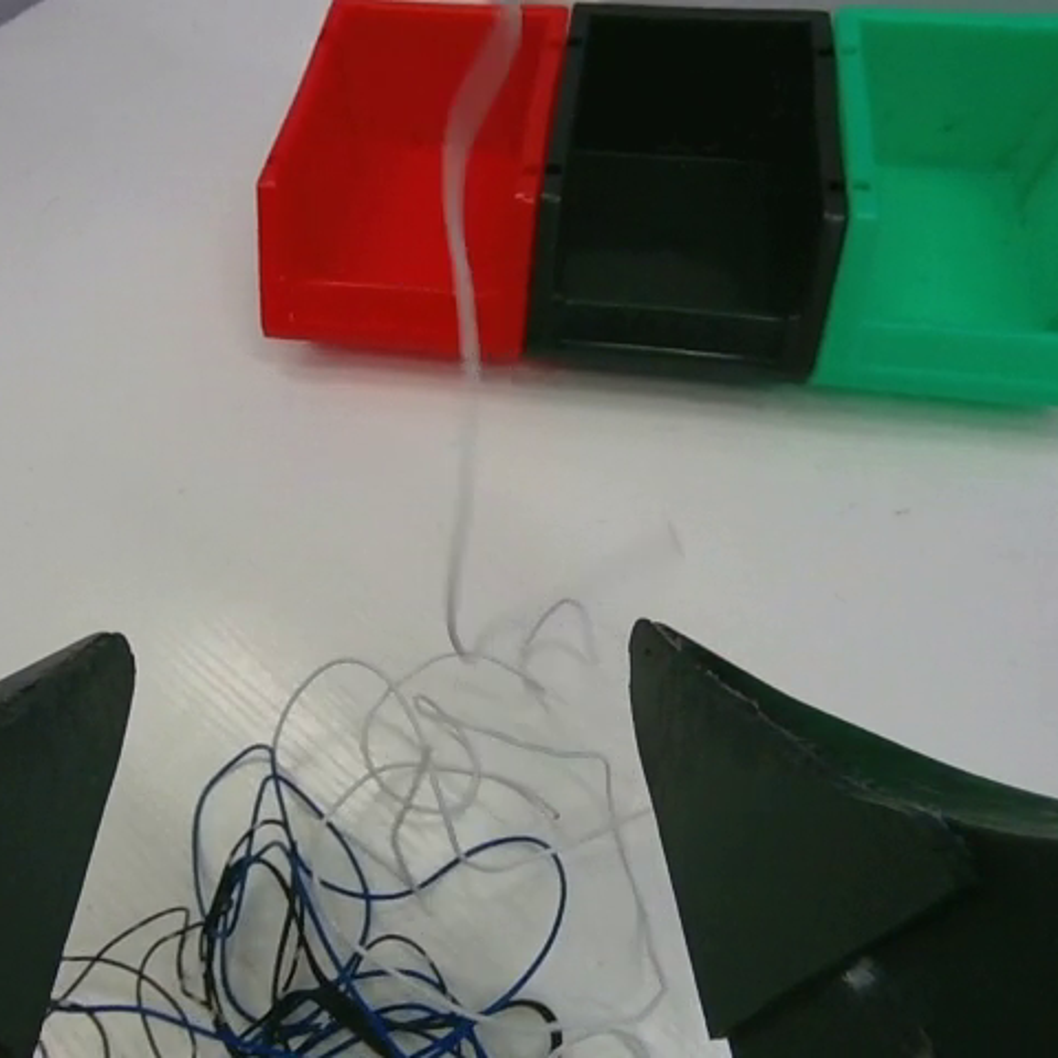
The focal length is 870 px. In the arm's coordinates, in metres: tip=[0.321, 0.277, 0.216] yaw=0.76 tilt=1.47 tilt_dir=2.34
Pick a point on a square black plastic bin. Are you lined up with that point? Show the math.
Square black plastic bin: at (695, 203)
Going straight down, the gripper lands at: (441, 889)
Error right in the picture ≈ 0.144 m
Error up in the picture ≈ 0.330 m
Picture right, in the arm's axes = (cos(yaw), sin(yaw)) = (cos(0.76), sin(0.76)) = (0.725, 0.689)
Picture up, in the arm's axes = (-sin(yaw), cos(yaw)) = (-0.689, 0.725)
Move = error right × picture right + error up × picture up = 0.144 × (0.725, 0.689) + 0.330 × (-0.689, 0.725) = (-0.123, 0.338) m
Goal = tip + move = (0.321, 0.277) + (-0.123, 0.338) = (0.198, 0.615) m
Distance to move = √((-0.123)² + 0.338²) = 0.360 m
Lined up (within 0.02 m)? 0.360 ≥ 0.02, so no
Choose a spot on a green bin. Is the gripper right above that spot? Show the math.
Green bin: at (973, 265)
Going straight down, the gripper lands at: (441, 889)
Error right in the picture ≈ 0.265 m
Error up in the picture ≈ 0.270 m
Picture right, in the arm's axes = (cos(yaw), sin(yaw)) = (cos(0.76), sin(0.76)) = (0.725, 0.689)
Picture up, in the arm's axes = (-sin(yaw), cos(yaw)) = (-0.689, 0.725)
Move = error right × picture right + error up × picture up = 0.265 × (0.725, 0.689) + 0.270 × (-0.689, 0.725) = (0.006, 0.378) m
Goal = tip + move = (0.321, 0.277) + (0.006, 0.378) = (0.327, 0.655) m
Distance to move = √(0.006² + 0.378²) = 0.378 m
Lined up (within 0.02 m)? 0.378 ≥ 0.02, so no
